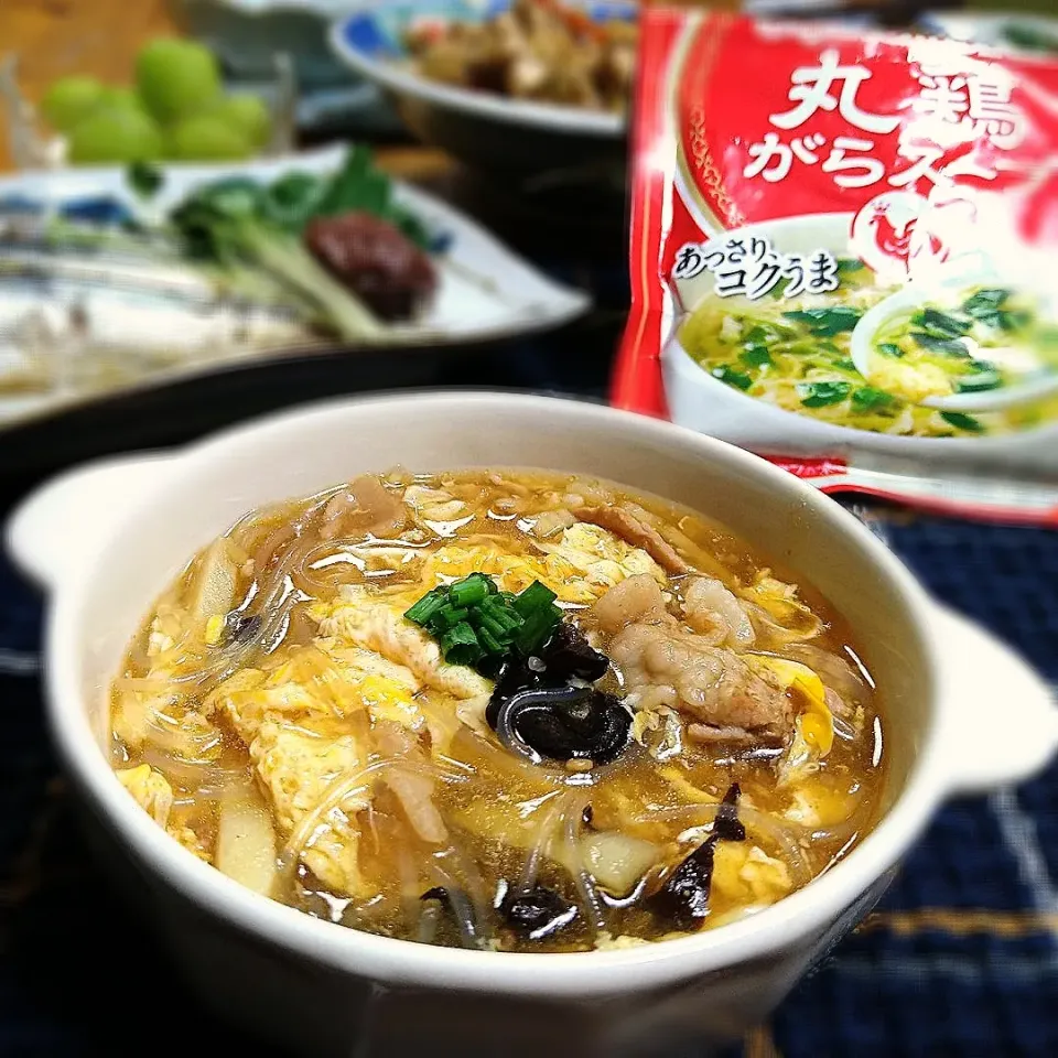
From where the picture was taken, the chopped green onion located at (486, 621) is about 26.1cm away.
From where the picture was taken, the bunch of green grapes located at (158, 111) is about 59.0cm away.
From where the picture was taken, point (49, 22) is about 64.5cm away.
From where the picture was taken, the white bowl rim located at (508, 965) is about 23.4cm away.
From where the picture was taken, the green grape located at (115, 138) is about 56.3cm away.
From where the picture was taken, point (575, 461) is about 28.3cm away.
